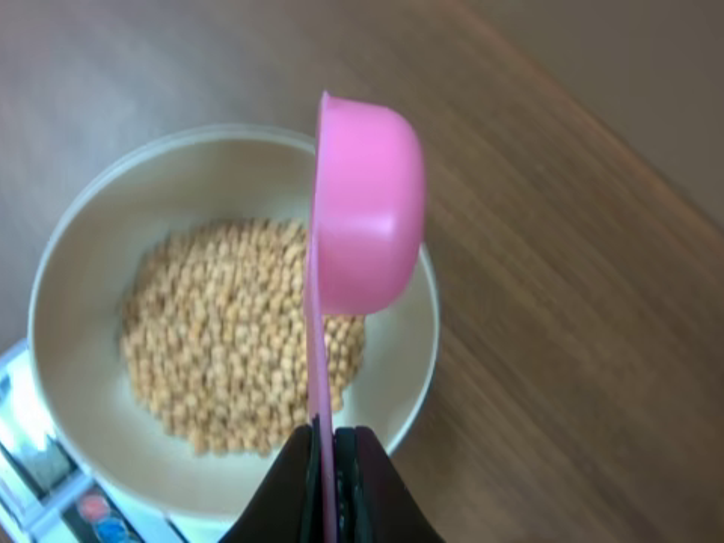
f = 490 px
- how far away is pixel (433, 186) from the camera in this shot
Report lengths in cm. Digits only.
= 36.1
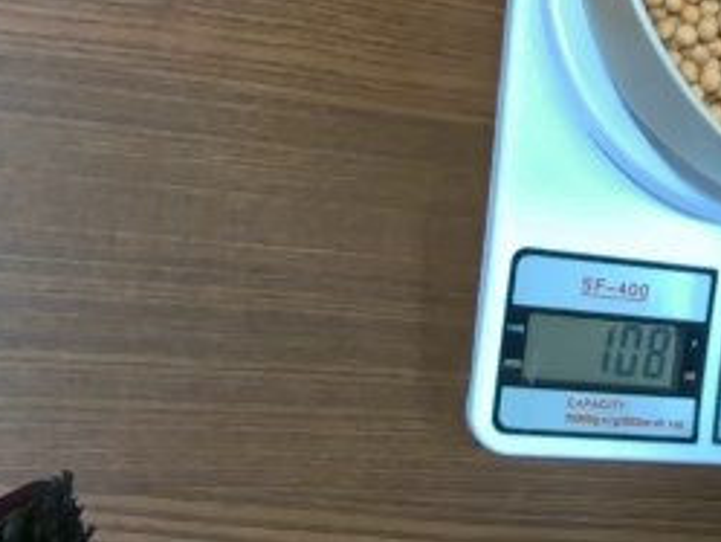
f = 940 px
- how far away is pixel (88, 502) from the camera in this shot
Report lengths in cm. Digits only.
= 28.1
